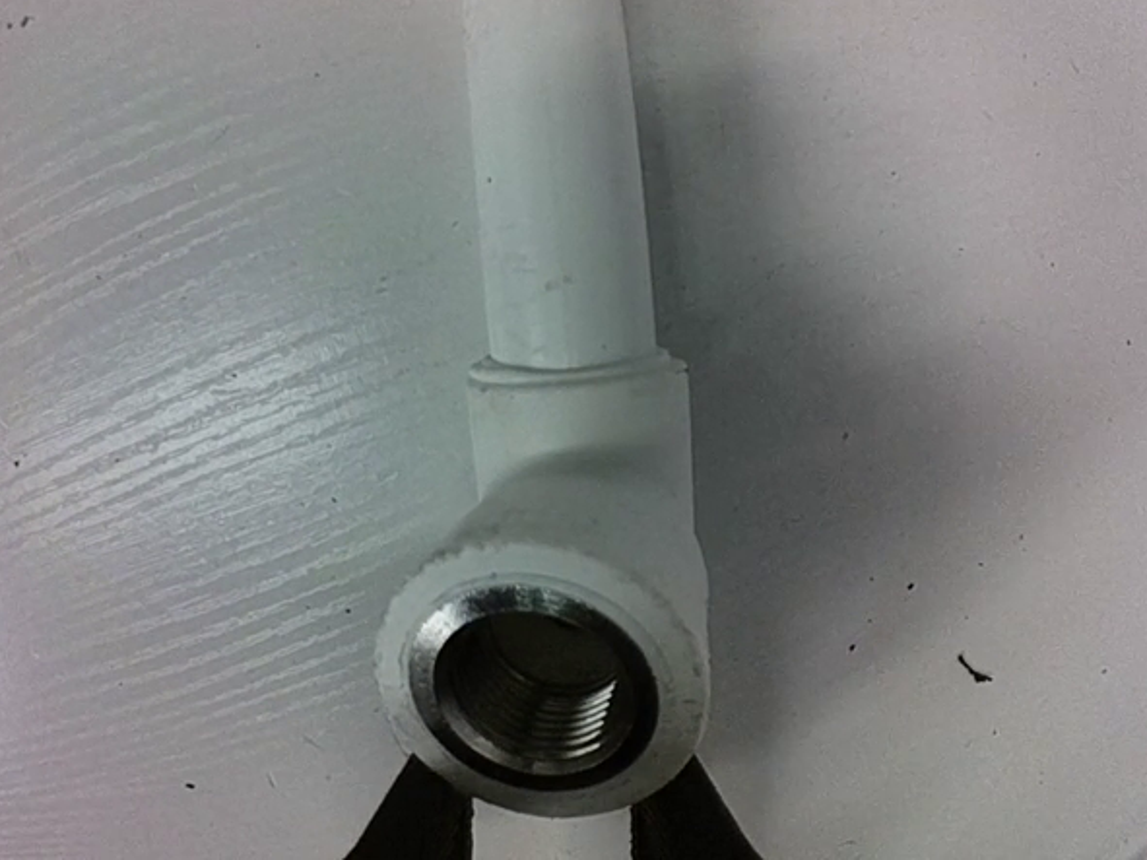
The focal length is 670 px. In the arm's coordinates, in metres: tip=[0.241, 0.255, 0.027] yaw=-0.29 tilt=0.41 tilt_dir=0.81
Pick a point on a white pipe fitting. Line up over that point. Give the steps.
White pipe fitting: pixel (542, 655)
Going straight down, the gripper lands at: (567, 730)
Gap right in the picture ≈ -0.006 m
Gap up in the picture ≈ 0.019 m
Picture right, in the arm's axes = (cos(yaw), sin(yaw)) = (cos(-0.29), sin(-0.29)) = (0.958, -0.286)
Picture up, in the arm's axes = (-sin(yaw), cos(yaw)) = (0.286, 0.958)
Move = gap right * picture right + gap up * picture up = -0.006 * (0.958, -0.286) + 0.019 * (0.286, 0.958) = (0.000, 0.020) m
New position = tip + move = (0.241, 0.255) + (0.000, 0.020) = (0.241, 0.275) m
Distance to move = sqrt(0.000^2 + 0.020^2) = 0.02000 m
Lined up to begin with (within 0.02 m)? 0.02000 >= 0.02, so no
